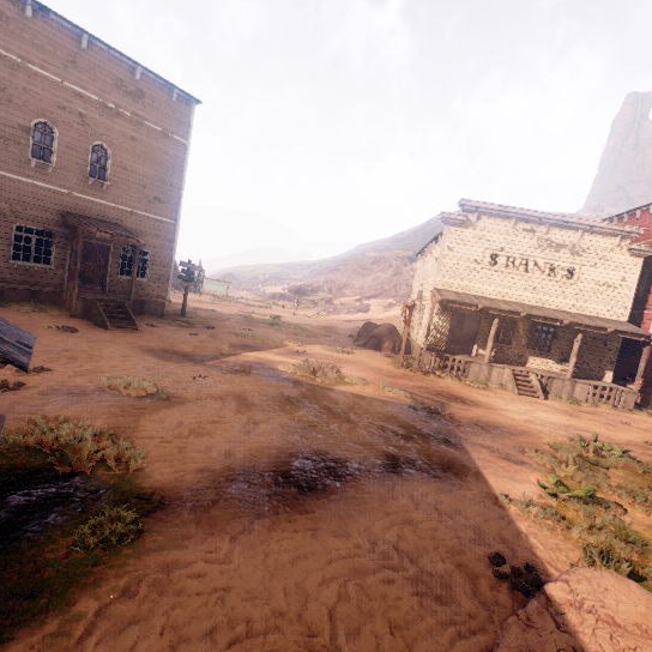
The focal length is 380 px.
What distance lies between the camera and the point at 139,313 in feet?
64.4

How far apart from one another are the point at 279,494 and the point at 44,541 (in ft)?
8.83

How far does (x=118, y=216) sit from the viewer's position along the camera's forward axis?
17.9 m

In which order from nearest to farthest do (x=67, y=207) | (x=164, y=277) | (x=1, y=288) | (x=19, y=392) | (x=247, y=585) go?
(x=247, y=585) < (x=19, y=392) < (x=1, y=288) < (x=67, y=207) < (x=164, y=277)

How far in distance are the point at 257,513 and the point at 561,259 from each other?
20.6 metres

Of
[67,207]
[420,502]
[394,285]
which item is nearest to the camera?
[420,502]

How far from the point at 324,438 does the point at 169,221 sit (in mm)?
16240

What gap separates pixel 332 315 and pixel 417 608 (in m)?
43.4

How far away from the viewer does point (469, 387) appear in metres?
16.6

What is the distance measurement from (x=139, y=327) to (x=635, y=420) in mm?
21093

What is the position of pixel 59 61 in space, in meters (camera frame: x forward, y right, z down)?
(15.26, -10.13, -10.04)

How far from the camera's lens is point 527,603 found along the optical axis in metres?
3.88

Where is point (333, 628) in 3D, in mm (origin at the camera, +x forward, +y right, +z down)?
(3358, 73, 2725)

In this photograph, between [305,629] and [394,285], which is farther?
[394,285]

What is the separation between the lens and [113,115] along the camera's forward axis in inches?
670

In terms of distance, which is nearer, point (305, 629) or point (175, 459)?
point (305, 629)

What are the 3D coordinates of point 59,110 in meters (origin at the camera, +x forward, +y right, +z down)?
(15.52, -10.35, -8.33)

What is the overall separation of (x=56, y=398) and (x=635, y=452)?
14.6 m

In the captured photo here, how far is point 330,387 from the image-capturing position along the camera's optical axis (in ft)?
39.3

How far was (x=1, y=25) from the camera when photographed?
1386 cm

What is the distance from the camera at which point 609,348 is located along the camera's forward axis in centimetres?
1965

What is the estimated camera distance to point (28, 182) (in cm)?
1514

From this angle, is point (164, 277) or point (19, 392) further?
point (164, 277)
